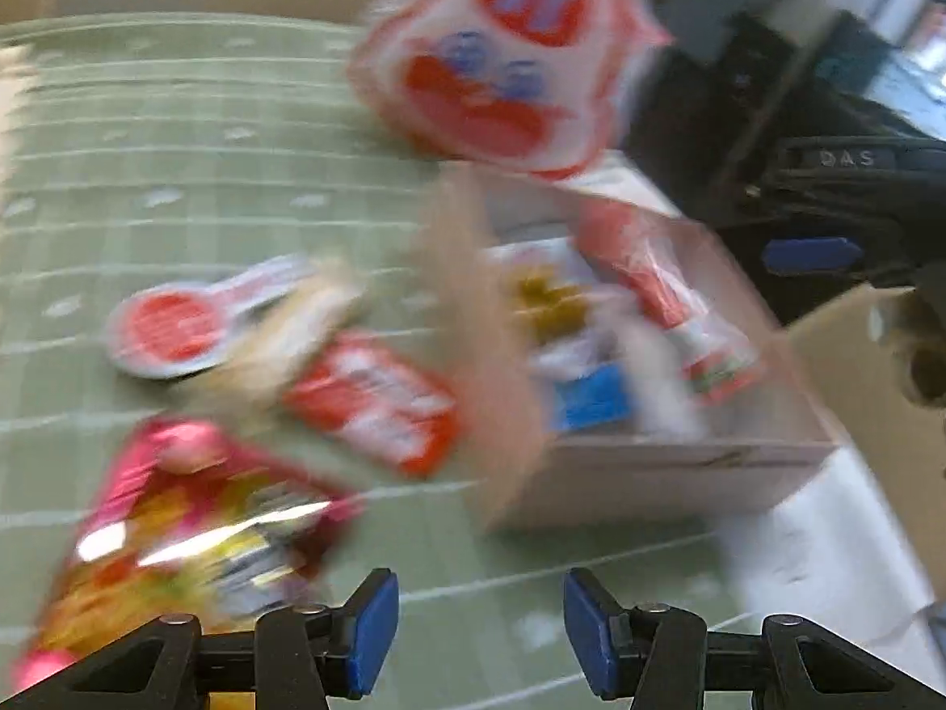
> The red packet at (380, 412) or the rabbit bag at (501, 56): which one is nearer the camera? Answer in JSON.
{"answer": "red packet"}
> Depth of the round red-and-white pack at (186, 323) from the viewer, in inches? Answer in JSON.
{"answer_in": 10.1}
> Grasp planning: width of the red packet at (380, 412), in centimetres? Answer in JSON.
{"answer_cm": 7.7}
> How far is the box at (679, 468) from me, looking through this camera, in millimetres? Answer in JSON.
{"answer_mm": 257}
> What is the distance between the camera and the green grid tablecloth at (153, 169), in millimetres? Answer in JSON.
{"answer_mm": 335}
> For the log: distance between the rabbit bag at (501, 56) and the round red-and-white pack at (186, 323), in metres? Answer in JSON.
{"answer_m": 0.295}
